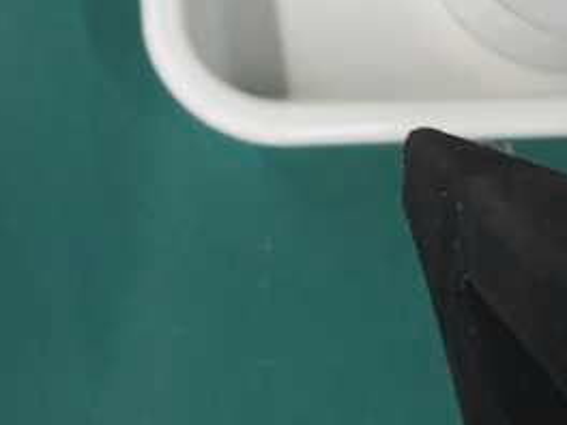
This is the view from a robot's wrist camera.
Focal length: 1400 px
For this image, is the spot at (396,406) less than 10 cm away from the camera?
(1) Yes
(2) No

(2)

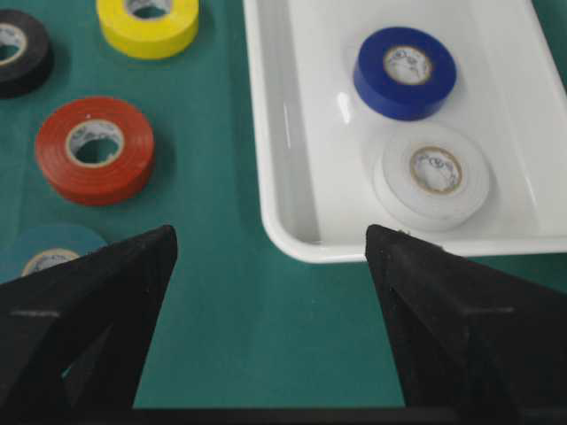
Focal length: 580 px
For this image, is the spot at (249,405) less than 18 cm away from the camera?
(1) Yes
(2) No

(2)

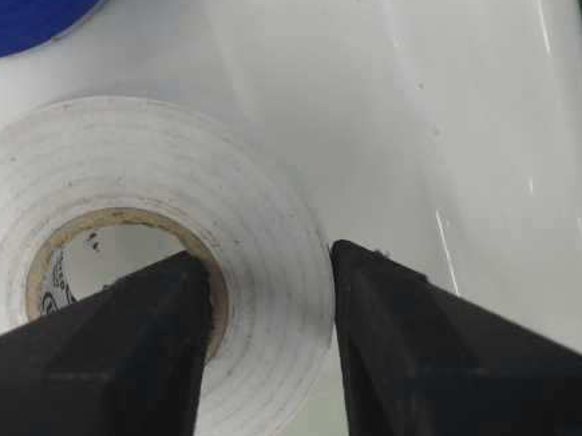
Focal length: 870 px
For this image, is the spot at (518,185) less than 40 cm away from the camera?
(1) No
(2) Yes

(2)

